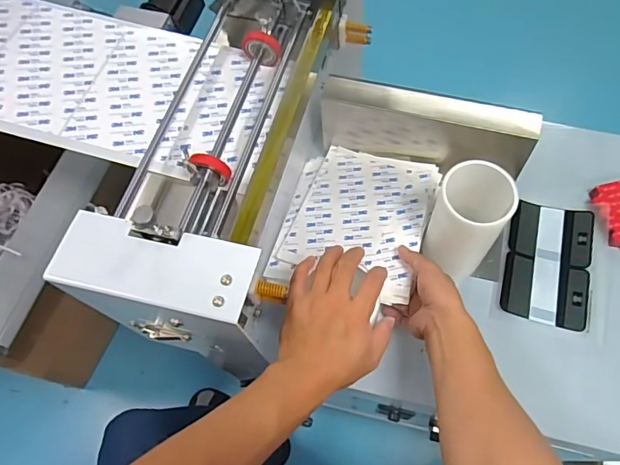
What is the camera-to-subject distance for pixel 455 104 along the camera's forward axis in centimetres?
63.7

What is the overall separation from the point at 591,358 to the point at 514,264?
159mm

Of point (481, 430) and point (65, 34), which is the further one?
point (65, 34)

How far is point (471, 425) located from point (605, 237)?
413 millimetres

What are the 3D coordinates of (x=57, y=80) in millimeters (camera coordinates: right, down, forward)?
(-310, -189, 619)

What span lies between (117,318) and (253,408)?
23.9 cm

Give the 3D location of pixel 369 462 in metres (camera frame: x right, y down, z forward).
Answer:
(0.141, 0.528, 1.098)

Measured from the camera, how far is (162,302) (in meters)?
0.431

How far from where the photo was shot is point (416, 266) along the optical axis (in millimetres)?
586

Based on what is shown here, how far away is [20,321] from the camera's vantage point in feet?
2.561

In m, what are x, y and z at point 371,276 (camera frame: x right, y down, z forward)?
(0.064, 0.045, 0.484)

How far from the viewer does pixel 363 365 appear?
45.8 centimetres

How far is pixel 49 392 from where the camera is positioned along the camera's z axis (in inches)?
48.72

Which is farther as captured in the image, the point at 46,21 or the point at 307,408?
the point at 46,21

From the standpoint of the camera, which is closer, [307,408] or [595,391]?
[307,408]

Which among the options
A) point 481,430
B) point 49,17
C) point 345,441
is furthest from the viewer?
point 345,441

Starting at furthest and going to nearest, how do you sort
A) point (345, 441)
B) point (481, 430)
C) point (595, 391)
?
1. point (345, 441)
2. point (595, 391)
3. point (481, 430)

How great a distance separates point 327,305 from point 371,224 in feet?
0.723

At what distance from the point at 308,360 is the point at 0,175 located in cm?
107.9

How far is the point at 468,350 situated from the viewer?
1.585 ft

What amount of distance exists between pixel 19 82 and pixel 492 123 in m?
0.606

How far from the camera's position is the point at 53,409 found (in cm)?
124.3

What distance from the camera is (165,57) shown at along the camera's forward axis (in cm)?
64.3
